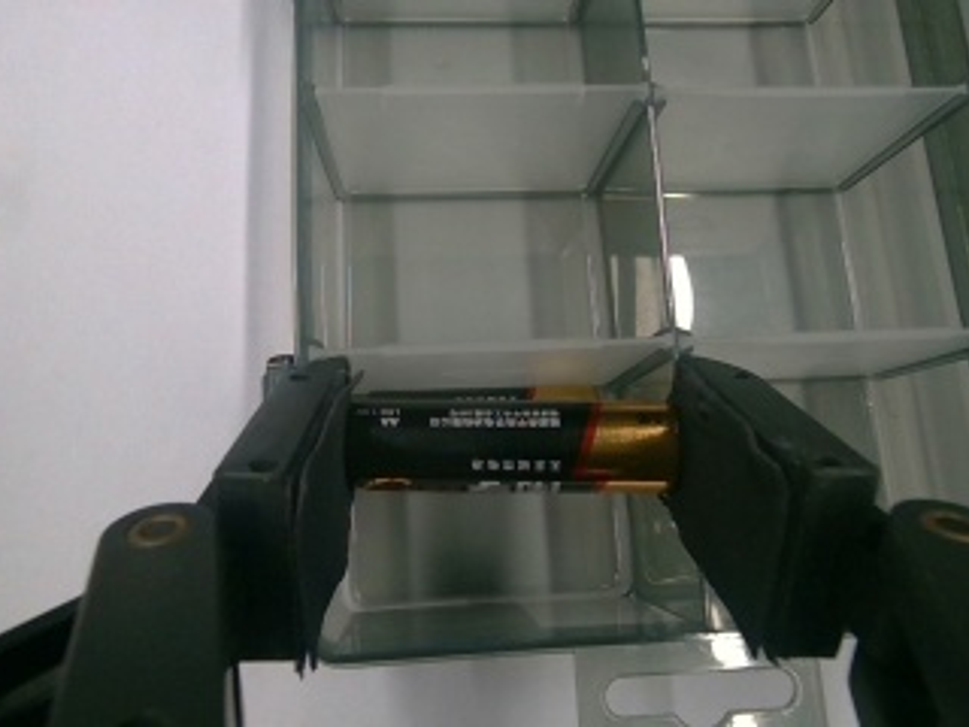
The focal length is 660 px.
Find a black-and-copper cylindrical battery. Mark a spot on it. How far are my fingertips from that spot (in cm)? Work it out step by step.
Where the fingertips would meet: pixel (504, 414), depth ≈ 11.2 cm
Black-and-copper cylindrical battery: pixel (546, 446), depth ≈ 8.4 cm
Forward = object depth - fingertip depth = 8.4 - 11.2 = -2.8 cm
Right of the fingertips ≈ 0.3 cm
Down from the fingertips ≈ 0.2 cm
Straight-line distance = √(forward² + right² + down²) = √((-2.8)² + 0.3² + 0.2²) = 2.8 cm
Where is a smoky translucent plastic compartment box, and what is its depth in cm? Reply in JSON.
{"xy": [622, 183], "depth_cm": 13.8}
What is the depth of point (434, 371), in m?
0.122
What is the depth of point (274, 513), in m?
0.064
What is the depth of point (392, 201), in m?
0.158
